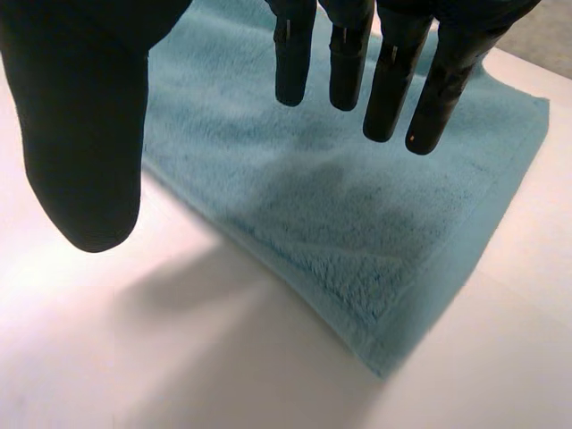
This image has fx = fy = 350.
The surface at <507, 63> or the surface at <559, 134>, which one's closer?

surface at <559, 134>

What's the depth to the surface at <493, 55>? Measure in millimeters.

546

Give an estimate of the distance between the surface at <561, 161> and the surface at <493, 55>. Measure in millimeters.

334

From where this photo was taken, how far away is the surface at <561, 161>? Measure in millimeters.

297

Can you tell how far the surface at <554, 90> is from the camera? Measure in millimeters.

483

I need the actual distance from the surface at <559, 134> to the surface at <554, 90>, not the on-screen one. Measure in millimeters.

197

